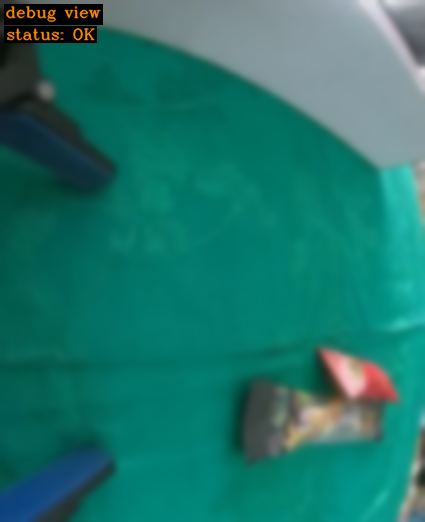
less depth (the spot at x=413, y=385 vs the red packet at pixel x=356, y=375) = red packet at pixel x=356, y=375
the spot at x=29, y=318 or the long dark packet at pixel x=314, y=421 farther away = long dark packet at pixel x=314, y=421
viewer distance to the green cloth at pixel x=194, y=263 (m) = 0.14
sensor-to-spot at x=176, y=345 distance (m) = 0.13
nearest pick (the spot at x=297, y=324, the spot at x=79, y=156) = spot at x=79, y=156
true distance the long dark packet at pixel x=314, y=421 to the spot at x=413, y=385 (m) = 0.30
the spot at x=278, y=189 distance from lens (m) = 0.19
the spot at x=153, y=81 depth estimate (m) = 0.14
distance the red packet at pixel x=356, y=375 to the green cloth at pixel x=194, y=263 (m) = 0.14
